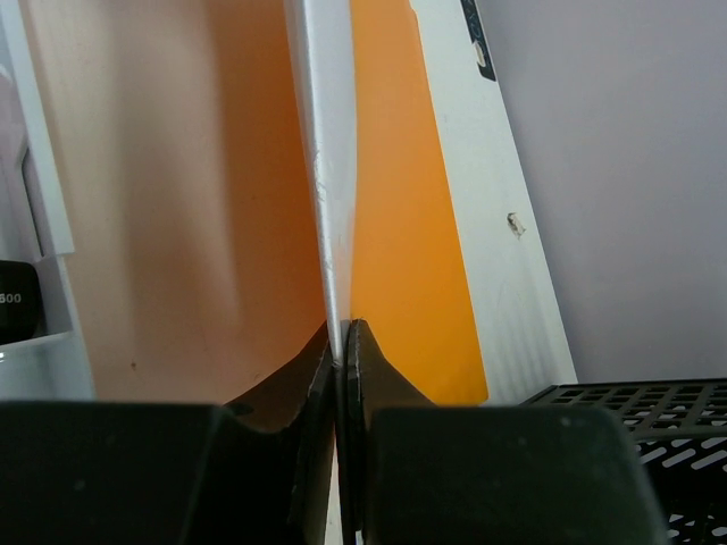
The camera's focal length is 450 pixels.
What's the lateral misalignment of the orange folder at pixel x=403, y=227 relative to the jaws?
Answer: It's 3.1 centimeters to the right.
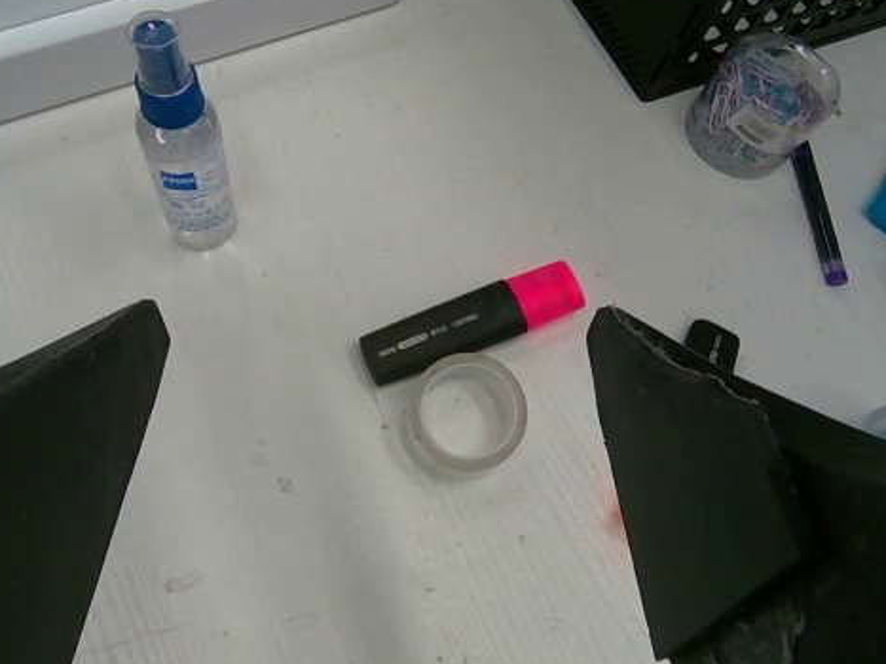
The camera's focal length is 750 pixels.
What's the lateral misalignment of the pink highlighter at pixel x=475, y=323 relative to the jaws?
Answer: It's 3.6 centimeters to the right.
